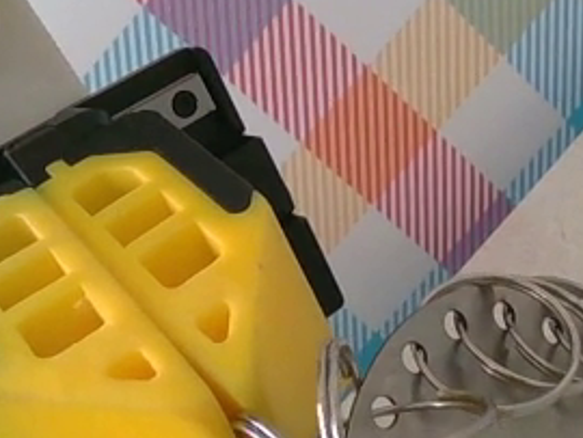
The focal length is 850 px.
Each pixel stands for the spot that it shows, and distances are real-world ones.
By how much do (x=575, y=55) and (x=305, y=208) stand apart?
28.0 cm

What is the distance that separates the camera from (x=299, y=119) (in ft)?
2.388

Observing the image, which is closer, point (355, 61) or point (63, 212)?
point (63, 212)

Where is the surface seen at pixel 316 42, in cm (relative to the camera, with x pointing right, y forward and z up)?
(2.1, 71.6, 15.0)

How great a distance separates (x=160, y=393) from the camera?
3.96 inches

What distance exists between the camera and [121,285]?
117 mm

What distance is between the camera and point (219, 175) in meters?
0.131

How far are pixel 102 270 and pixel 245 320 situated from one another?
0.082 feet

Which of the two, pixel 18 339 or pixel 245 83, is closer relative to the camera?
pixel 18 339

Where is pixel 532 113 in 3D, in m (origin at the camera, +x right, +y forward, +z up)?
(0.218, 0.767, 0.096)

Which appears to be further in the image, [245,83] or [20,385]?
[245,83]

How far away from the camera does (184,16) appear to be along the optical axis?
27.27 inches

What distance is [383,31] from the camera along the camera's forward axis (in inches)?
28.50

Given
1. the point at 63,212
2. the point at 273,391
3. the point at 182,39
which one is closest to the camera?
the point at 273,391

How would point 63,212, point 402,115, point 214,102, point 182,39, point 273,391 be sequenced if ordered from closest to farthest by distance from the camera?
point 273,391, point 63,212, point 214,102, point 182,39, point 402,115

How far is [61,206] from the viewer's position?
13.3 cm

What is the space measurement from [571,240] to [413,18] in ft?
0.779

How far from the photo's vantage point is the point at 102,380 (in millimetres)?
104

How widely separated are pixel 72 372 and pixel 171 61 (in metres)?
0.092

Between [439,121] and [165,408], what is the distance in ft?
2.224

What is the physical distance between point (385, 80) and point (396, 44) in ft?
0.107

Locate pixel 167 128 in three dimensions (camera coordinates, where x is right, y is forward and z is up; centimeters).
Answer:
(-2.1, 14.5, 1.5)

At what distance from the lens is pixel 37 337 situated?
0.115 m
